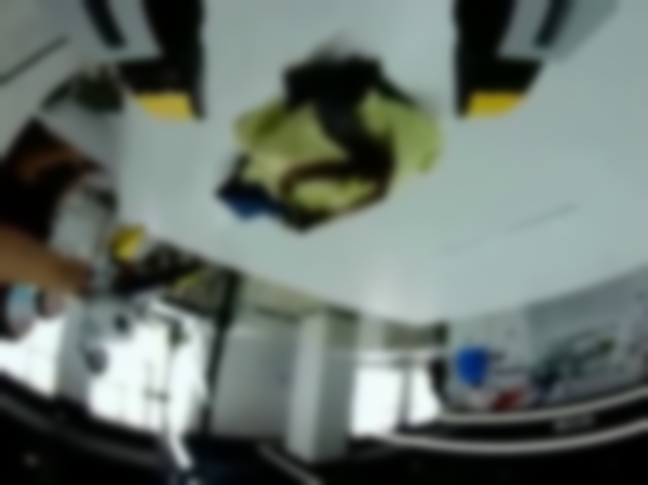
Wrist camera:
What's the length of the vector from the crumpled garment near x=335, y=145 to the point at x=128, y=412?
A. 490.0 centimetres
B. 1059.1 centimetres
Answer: A. 490.0 centimetres
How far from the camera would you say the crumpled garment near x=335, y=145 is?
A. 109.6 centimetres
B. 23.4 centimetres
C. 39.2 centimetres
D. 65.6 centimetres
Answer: B. 23.4 centimetres
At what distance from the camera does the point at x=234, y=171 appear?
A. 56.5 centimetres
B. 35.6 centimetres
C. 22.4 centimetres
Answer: B. 35.6 centimetres
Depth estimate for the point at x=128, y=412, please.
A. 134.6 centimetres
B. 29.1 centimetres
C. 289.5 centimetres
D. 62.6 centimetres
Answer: C. 289.5 centimetres
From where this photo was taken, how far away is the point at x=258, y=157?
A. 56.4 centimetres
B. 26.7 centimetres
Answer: B. 26.7 centimetres
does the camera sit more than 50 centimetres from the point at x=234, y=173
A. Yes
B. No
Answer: B. No
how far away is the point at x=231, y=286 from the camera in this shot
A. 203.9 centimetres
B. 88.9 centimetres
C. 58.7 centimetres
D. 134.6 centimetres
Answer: B. 88.9 centimetres
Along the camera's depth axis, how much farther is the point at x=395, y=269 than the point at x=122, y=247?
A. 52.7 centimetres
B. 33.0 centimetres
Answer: B. 33.0 centimetres
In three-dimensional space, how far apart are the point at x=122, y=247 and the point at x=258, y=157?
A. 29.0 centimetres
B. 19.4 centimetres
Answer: B. 19.4 centimetres
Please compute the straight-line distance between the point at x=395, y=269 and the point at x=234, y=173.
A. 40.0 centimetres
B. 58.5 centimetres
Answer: A. 40.0 centimetres
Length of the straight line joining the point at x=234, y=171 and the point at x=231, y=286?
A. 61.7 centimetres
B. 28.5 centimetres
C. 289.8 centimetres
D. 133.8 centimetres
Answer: A. 61.7 centimetres
